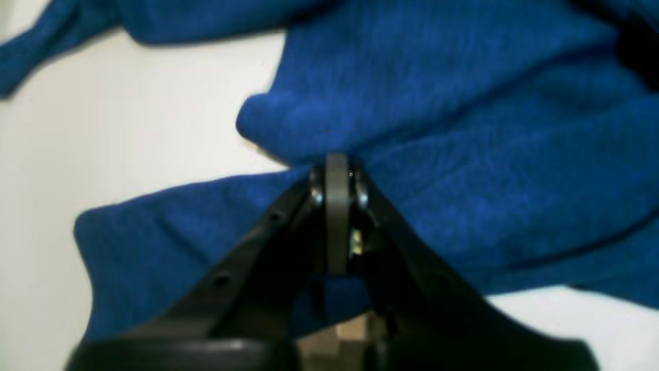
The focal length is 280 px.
point x=124, y=29 depth estimate (cm):
19.2
point x=32, y=323 depth estimate (cm):
15.0
point x=133, y=45 depth estimate (cm):
18.4
point x=25, y=36 depth estimate (cm):
22.1
point x=79, y=266 depth estimate (cm):
15.4
point x=65, y=91 depth estimate (cm):
19.0
